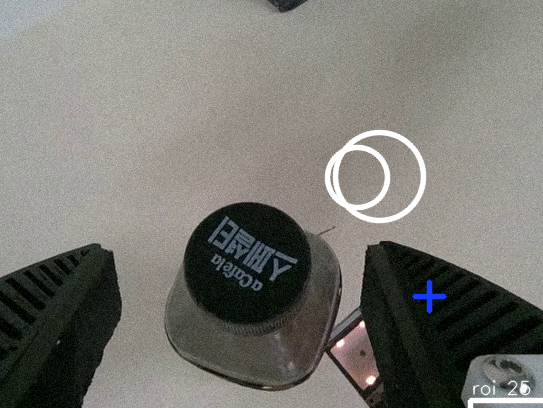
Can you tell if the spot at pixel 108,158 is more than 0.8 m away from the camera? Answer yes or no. No.
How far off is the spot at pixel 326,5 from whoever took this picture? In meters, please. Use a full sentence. The spot at pixel 326,5 is at a depth of 0.39 m.
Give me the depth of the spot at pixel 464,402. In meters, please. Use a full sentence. Measured from the camera, the spot at pixel 464,402 is 0.07 m away.
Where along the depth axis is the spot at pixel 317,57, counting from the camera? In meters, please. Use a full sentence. From the lens, the spot at pixel 317,57 is about 0.37 m away.
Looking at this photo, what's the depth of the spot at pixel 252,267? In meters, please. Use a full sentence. The distance from the camera to the spot at pixel 252,267 is 0.12 m.
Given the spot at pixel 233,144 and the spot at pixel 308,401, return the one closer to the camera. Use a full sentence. Looking at the spot at pixel 233,144 and the spot at pixel 308,401, what sits nearer the lens is the spot at pixel 308,401.
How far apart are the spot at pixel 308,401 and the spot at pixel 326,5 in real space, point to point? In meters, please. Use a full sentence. The actual distance between the spot at pixel 308,401 and the spot at pixel 326,5 is close to 0.34 m.
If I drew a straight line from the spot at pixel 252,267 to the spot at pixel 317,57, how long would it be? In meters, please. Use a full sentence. The Euclidean distance from the spot at pixel 252,267 to the spot at pixel 317,57 measures 0.29 m.
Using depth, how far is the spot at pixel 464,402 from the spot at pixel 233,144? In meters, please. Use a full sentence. The distance of the spot at pixel 464,402 from the spot at pixel 233,144 is about 0.29 m.
